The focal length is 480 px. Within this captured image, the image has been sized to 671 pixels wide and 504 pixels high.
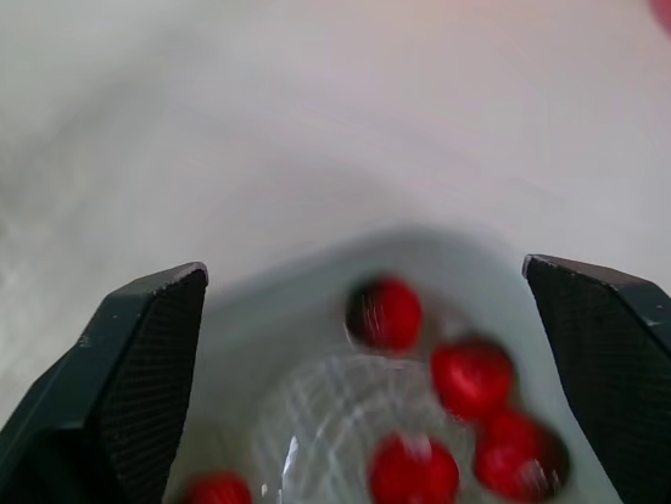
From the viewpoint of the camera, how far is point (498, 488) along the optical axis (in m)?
0.174

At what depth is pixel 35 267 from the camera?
23.3 cm

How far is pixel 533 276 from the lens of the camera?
102 mm

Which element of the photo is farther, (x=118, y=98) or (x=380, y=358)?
(x=118, y=98)

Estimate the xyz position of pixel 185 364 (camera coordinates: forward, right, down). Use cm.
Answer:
(8.6, -2.7, 2.0)

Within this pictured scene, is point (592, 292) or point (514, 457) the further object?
point (514, 457)

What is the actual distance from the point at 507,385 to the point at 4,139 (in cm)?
28.6

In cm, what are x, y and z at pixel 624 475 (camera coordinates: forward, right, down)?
(7.2, 4.3, 3.3)

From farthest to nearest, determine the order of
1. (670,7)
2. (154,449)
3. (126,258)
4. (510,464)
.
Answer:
1. (670,7)
2. (126,258)
3. (510,464)
4. (154,449)

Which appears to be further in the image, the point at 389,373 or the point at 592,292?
the point at 389,373

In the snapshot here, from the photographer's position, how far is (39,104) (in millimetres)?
281

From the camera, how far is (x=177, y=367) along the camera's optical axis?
8.1 cm

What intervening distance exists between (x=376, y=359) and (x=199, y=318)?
12.2 cm

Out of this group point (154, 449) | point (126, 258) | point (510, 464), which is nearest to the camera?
point (154, 449)

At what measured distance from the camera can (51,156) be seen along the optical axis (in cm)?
26.0

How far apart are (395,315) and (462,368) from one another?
3.2 centimetres

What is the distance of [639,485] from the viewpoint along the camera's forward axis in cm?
6.8

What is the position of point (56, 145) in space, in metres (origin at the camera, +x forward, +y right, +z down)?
(0.264, -0.159, -0.061)

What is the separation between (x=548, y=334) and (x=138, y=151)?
0.249 m

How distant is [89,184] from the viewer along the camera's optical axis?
25.7cm

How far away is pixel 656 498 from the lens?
6.5cm
